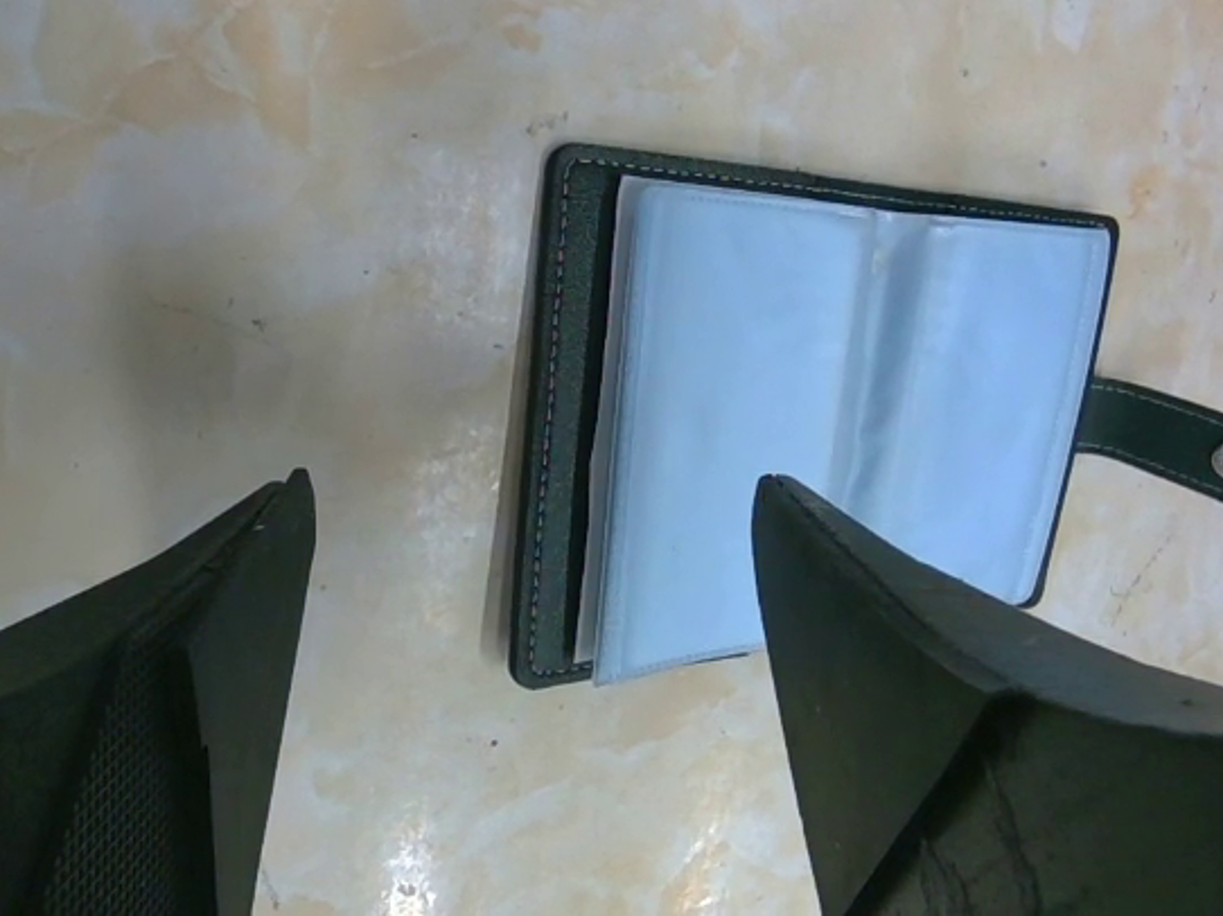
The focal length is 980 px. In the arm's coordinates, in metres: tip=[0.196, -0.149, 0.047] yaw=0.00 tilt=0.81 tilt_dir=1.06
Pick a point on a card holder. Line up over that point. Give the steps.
Card holder: at (903, 305)
Going straight down, the gripper lands at: (444, 449)
Error right in the picture: about 0.101 m
Error up in the picture: about 0.023 m
Picture right, in the arm's axes = (cos(yaw), sin(yaw)) = (cos(0.00), sin(0.00)) = (1.000, 0.000)
Picture up, in the arm's axes = (-sin(yaw), cos(yaw)) = (0.000, 1.000)
Move = error right * picture right + error up * picture up = 0.101 * (1.000, 0.000) + 0.023 * (0.000, 1.000) = (0.101, 0.023) m
New position = tip + move = (0.196, -0.149) + (0.101, 0.023) = (0.297, -0.126) m
Distance to move = sqrt(0.101^2 + 0.023^2) = 0.104 m
Lined up already (within 0.02 m)? 0.104 >= 0.02, so no
